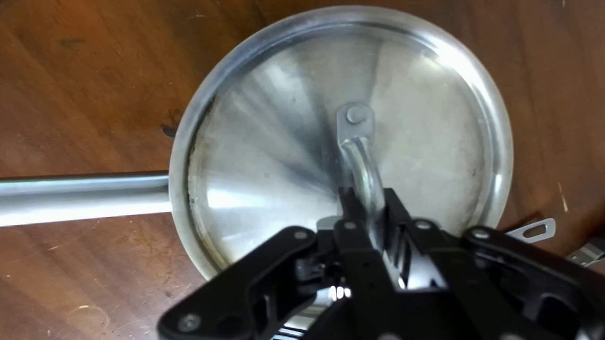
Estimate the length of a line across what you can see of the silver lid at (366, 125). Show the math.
Actual size ≈ 17.3 cm
Edges: (170, 160), (503, 101)
Size in the image = √((503 - 170)² + (160 - 101)²) = 338 px
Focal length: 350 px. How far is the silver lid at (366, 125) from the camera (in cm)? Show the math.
Depth = focal length × actual size / size in the image = 350 × 17.3 / 338 = 17.9 cm
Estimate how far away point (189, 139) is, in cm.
17.2
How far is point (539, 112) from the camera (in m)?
0.305
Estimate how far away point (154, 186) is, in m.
0.186
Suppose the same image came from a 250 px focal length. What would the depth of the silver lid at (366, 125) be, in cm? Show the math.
Depth = focal length × actual size / size in the image = 250 × 17.3 / 338 = 12.8 cm
